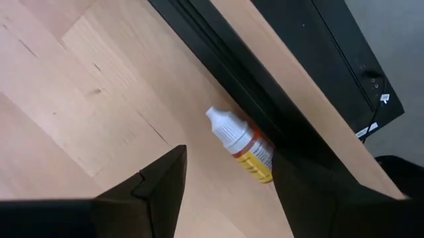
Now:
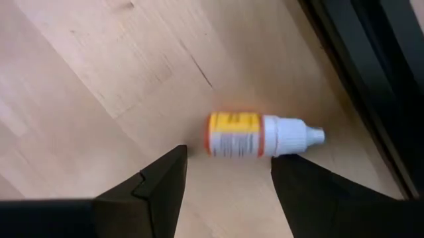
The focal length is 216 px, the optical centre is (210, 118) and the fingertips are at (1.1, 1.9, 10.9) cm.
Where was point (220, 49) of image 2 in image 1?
[168, 116]
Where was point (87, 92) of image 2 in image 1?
[67, 158]
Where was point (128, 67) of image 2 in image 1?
[100, 135]
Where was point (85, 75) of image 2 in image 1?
[65, 144]
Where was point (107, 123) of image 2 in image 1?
[86, 182]
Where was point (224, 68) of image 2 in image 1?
[174, 129]
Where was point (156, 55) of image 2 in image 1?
[122, 124]
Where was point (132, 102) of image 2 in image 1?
[106, 161]
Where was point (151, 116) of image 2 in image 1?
[122, 171]
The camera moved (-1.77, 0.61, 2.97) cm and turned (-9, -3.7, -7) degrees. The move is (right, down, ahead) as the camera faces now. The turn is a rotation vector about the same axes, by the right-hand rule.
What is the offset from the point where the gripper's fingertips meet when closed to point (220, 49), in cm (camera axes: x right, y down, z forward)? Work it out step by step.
Match in image 1: (168, 116)
Lens distortion: small
Corrected for the turn = (168, 116) rotated by (9, 3.7, 7) degrees = (184, 78)
Disparity in x = 184 - 220 = -36 px
Pixels from centre = 184 - 210 = -26 px
Depth = (focal length * move right - pixels from centre * move ahead) / disparity = (216 * (-1.77) - (-26) * 2.97) / (-36) = (-382.32 - (-77.22)) / (-36) = -305.1 / (-36) = 8.5 cm
Right of the camera = (x - centre x) * depth / focal length = (220 - 210) * 8.5 / 216 = 0.4 cm
Down from the camera = (y - centre y) * depth / focal length = (49 - 118) * 8.5 / 216 = -2.7 cm
Offset = (right, down, depth) - fingertips = (0.4, -2.7, 8.5) - (1.1, 1.9, 10.9) = (-0.7, -4.6, -2.4) cm
Would closing now pinch that exact spot? no
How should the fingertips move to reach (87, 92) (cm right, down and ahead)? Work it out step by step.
Match in image 1: (67, 158)
Lens distortion: small
Corrected for the turn = (67, 158) rotated by (9, 3.7, 7) degrees = (86, 107)
Disparity in y = 107 - 92 = 15 px
Pixels from centre = 107 - 118 = -11 px
Depth = (focal length * move down - pixels from centre * move ahead) / disparity = (216 * 0.61 - (-11) * 2.97) / 15 = (131.76 - (-32.67)) / 15 = 164.43 / 15 = 11.0 cm
Right of the camera = (x - centre x) * depth / focal length = (87 - 210) * 11.0 / 216 = -6.3 cm
Down from the camera = (y - centre y) * depth / focal length = (92 - 118) * 11.0 / 216 = -1.3 cm
Offset = (right, down, depth) - fingertips = (-6.3, -1.3, 11.0) - (1.1, 1.9, 10.9) = (-7.4, -3.2, 0.1) cm
Would closing now pinch that exact spot? no
